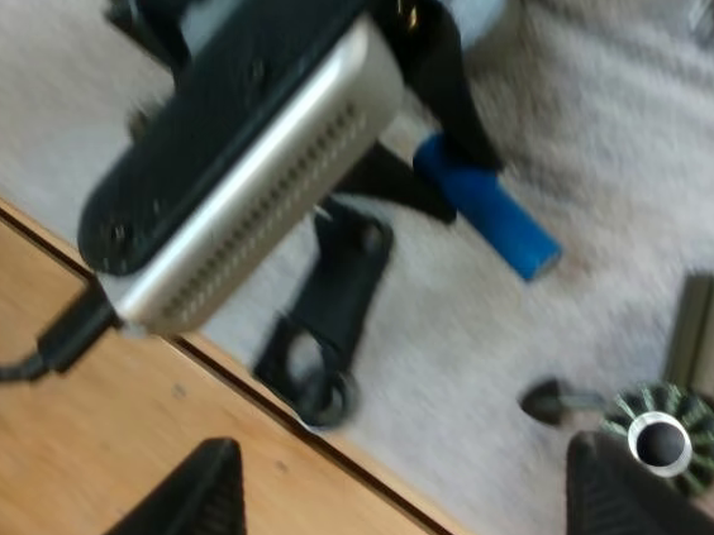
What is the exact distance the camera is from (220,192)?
16.2 centimetres

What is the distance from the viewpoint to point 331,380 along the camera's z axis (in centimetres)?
34.2

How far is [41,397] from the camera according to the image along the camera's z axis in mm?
429

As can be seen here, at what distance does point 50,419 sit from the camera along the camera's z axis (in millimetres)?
424

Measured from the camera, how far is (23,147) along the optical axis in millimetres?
464

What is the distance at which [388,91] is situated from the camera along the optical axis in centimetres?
16.5

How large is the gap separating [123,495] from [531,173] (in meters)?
0.26

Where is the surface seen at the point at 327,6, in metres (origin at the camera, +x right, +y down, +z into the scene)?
(-0.006, -0.052, 0.155)

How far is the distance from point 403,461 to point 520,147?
0.476 feet

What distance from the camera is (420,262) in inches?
13.57

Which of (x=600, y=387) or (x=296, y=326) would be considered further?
(x=296, y=326)

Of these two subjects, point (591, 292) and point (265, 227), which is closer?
point (265, 227)

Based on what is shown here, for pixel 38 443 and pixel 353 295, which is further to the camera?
pixel 38 443

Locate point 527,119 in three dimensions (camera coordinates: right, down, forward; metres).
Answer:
(0.073, -0.064, 0.332)

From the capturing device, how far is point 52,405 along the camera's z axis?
42.5 centimetres

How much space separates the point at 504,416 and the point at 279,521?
0.12 m

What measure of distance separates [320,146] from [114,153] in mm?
299
